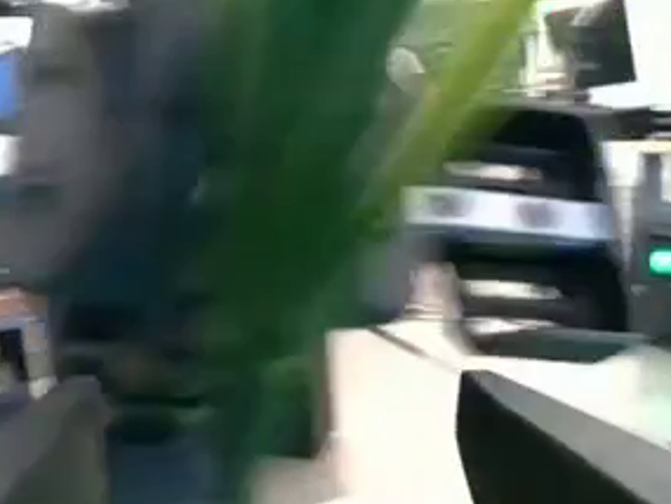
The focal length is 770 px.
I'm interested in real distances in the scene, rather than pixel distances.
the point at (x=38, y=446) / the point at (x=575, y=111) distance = 6.1 inches
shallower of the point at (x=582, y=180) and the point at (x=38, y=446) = The point at (x=38, y=446)
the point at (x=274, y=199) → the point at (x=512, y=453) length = 2.0 inches
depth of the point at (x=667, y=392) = 123.2 inches
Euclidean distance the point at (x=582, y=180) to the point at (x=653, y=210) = 154.9 inches
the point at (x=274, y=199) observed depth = 4.6 inches
